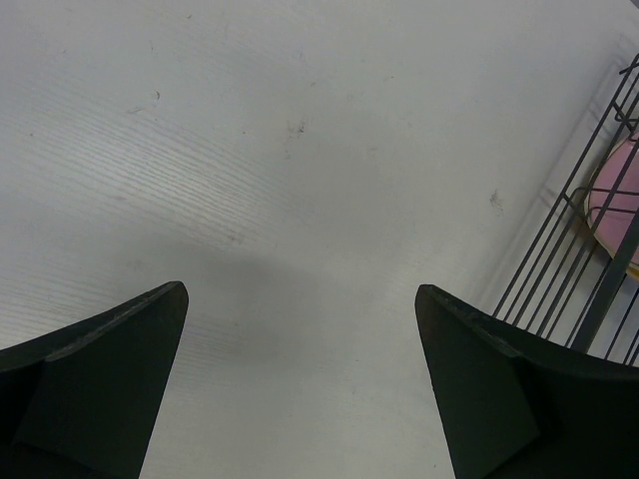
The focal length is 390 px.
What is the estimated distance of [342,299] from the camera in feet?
0.98

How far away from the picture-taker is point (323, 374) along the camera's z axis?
0.30 metres

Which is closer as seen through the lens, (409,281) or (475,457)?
(475,457)

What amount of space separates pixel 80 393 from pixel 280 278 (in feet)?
0.64

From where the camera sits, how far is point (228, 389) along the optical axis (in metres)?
0.27

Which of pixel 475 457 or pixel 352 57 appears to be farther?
pixel 352 57

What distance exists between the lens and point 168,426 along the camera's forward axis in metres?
0.26

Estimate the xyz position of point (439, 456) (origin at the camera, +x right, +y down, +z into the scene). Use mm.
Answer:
(111, 189, 347)

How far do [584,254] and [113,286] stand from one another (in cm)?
43.0

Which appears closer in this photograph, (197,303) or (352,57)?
(197,303)

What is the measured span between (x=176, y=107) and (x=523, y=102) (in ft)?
0.98

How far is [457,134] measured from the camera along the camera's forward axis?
0.33 m

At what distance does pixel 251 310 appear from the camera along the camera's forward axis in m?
0.27

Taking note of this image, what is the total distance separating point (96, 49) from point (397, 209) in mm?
228

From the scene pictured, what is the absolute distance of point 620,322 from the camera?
42.9cm

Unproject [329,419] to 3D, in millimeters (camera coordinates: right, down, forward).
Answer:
(11, 135, 302)

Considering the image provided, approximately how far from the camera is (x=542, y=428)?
6.7cm
